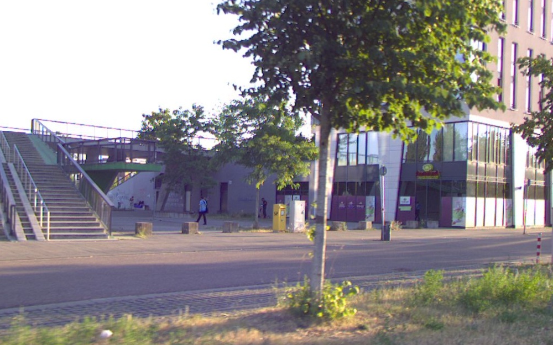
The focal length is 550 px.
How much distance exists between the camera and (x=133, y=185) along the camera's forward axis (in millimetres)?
66644

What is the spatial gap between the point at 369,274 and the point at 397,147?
2945 cm

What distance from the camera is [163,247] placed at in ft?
53.5

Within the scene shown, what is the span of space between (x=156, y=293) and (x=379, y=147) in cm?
3582

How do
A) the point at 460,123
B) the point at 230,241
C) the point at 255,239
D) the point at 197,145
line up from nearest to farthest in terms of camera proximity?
the point at 230,241, the point at 255,239, the point at 460,123, the point at 197,145

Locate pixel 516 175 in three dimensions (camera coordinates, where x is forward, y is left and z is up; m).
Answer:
(43.02, -16.56, -0.32)

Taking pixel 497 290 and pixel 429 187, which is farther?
pixel 429 187

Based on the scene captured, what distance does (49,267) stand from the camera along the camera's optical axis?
1146 centimetres

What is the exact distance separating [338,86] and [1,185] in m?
18.1

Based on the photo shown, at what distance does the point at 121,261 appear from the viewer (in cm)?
1296

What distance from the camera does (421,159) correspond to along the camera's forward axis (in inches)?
1606

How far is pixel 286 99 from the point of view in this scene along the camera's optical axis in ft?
24.0

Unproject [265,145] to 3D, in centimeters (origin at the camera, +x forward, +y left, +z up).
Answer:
(2755, 63, 127)

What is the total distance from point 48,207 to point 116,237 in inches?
160

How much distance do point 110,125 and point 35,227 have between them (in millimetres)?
29014

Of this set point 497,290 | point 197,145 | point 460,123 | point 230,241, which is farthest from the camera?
point 197,145

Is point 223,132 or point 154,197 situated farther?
point 154,197

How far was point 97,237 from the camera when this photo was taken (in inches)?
721

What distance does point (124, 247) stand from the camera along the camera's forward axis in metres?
15.8

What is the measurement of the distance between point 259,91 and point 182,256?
27.7 feet

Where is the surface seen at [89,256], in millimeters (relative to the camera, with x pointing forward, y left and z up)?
(13682, 4856, -2104)

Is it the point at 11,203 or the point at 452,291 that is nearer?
the point at 452,291

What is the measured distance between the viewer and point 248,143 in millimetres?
27633
